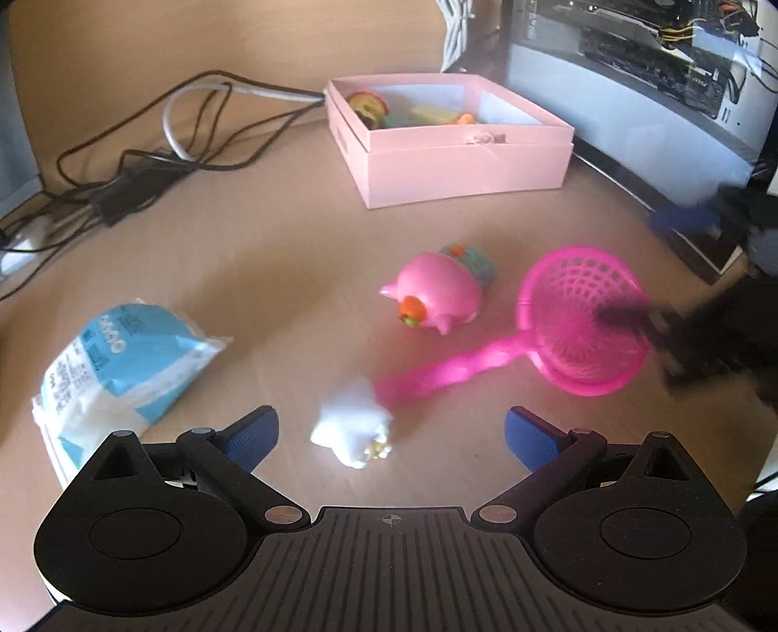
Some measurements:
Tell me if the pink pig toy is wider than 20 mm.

Yes

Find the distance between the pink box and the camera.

About 270 mm

